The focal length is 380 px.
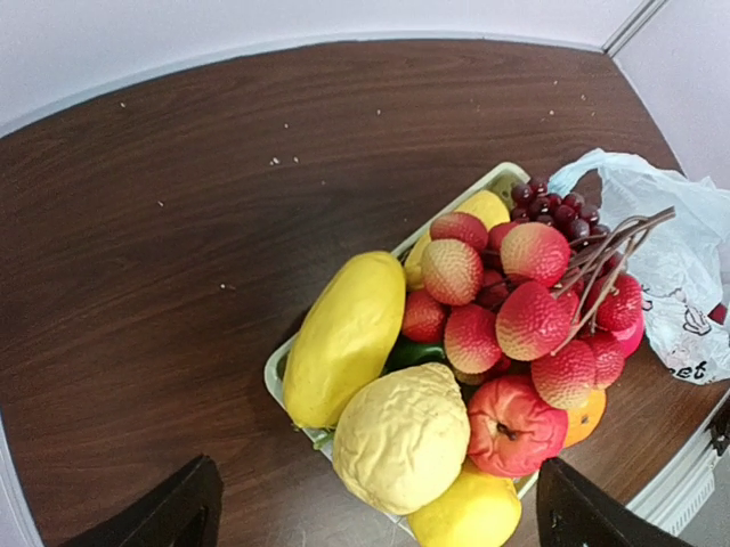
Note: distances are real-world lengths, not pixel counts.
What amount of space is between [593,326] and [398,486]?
0.149 metres

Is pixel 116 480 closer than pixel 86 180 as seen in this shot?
Yes

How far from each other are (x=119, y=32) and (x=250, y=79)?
0.178 meters

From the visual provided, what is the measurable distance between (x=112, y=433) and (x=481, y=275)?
1.086 ft

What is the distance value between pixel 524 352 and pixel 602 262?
7.2cm

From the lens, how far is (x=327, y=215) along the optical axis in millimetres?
372

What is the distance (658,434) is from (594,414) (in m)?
0.293

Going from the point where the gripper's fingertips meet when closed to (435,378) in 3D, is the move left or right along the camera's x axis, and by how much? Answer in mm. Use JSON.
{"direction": "right", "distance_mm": 30}

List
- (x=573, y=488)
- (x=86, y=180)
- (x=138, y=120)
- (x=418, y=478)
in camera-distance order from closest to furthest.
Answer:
(x=573, y=488), (x=418, y=478), (x=86, y=180), (x=138, y=120)

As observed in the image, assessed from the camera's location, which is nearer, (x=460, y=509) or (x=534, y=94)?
(x=460, y=509)

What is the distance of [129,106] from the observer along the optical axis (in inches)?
14.00

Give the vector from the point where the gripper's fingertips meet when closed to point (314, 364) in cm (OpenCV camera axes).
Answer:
(-3.4, -1.0, 10.9)

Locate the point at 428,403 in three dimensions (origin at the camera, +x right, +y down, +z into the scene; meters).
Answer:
(0.025, 0.055, 0.171)

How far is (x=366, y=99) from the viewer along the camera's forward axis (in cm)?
42.5

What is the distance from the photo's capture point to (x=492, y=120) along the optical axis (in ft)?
1.519

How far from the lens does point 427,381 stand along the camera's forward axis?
18.5 cm

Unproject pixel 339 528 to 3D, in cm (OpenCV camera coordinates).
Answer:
(-3.2, 21.6, 29.3)

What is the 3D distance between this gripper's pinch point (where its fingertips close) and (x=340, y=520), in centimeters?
25.8

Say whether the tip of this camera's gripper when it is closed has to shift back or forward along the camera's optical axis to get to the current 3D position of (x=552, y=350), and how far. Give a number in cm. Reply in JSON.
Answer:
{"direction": "forward", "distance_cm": 8.6}

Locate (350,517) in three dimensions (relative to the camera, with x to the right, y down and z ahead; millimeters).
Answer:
(-22, 208, 298)

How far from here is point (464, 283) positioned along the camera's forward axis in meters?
0.206

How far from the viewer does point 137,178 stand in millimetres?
337

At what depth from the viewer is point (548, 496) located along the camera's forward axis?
0.084 m

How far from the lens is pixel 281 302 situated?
339 millimetres

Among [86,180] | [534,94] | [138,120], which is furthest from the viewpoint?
[534,94]

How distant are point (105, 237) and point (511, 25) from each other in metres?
0.681
